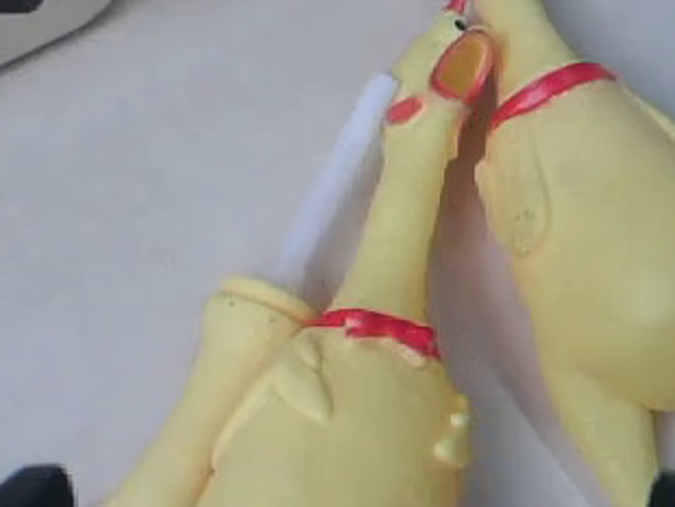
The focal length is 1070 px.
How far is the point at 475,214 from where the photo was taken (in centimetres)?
43.2

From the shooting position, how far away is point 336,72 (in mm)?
456

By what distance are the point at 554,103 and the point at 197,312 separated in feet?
0.506

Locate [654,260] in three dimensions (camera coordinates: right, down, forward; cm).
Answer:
(10.3, 0.2, 34.6)

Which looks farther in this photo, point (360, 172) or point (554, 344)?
point (360, 172)

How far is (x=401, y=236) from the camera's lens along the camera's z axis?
38.1 centimetres

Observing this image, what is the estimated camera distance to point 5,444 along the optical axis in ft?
1.258

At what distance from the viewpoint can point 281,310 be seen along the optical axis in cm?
37.4

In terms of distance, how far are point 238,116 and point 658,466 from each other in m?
0.215

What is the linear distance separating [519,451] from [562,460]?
0.016 meters

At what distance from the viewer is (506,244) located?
39.1 cm

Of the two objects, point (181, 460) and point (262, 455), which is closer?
point (262, 455)

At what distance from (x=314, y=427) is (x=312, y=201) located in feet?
0.352

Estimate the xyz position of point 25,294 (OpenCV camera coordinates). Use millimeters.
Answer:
(-118, 16, 407)

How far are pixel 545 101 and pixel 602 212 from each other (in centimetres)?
5.4

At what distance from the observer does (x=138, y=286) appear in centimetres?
41.1

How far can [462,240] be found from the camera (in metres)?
0.427

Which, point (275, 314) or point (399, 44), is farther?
point (399, 44)

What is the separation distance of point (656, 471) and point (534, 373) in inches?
2.23

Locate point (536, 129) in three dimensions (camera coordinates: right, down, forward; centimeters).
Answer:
(7.3, -4.5, 38.9)

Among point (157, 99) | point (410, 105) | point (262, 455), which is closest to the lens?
point (262, 455)

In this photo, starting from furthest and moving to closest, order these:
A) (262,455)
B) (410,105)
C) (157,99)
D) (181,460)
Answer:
(157,99) → (410,105) → (181,460) → (262,455)

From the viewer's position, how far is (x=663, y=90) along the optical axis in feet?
1.514
